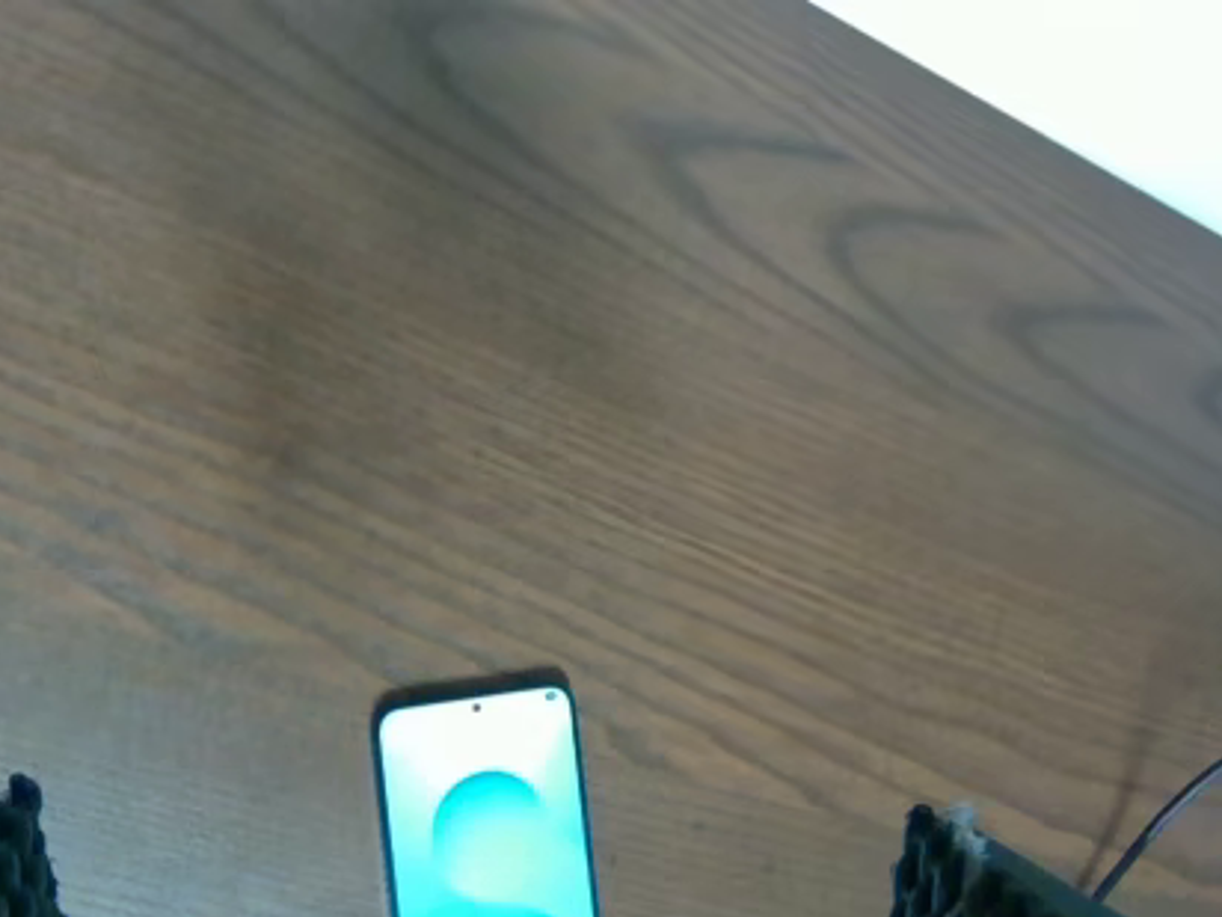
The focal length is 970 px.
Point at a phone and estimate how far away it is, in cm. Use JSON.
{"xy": [479, 737], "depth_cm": 34.2}
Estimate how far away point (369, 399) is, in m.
0.349
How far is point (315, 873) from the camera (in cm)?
32.6
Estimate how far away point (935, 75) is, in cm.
45.8
